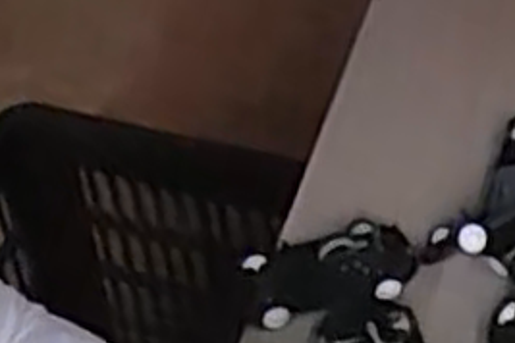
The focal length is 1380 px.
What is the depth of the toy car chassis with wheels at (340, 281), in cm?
45.2
